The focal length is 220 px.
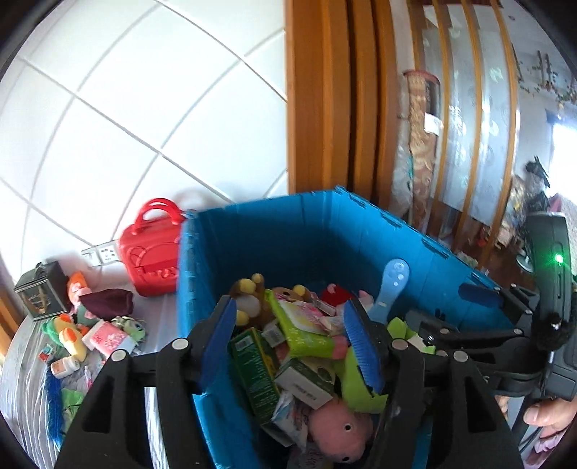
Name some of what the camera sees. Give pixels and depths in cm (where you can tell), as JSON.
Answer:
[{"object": "dark green box", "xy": [256, 368], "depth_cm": 29.4}, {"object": "dark tin", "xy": [40, 289]}, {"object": "red toy handbag", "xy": [152, 256], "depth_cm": 56.5}, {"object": "pink plush", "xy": [339, 429], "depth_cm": 20.0}, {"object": "blue folding crate", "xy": [307, 245], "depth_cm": 63.1}]

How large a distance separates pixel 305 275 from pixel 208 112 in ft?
2.02

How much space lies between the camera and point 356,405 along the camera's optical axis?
208 millimetres

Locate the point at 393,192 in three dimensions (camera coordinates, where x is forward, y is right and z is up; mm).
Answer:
(942, 497, 243)

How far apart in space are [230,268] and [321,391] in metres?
0.40

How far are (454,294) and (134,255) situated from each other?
2.528 feet

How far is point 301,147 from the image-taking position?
695 mm

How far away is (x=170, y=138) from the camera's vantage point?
1.921 ft

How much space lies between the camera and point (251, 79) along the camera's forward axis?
60.5cm

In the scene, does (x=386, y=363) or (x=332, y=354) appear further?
(x=332, y=354)

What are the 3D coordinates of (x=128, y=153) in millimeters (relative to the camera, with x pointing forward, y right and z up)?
(538, -512, 290)

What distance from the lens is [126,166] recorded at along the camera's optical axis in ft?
1.81

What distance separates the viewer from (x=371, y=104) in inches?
26.87

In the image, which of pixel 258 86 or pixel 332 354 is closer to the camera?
pixel 332 354

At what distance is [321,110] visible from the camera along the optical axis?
0.66 m

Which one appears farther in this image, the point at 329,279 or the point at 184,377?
the point at 329,279

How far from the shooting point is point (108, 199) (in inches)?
22.07

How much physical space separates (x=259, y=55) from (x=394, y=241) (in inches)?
29.10
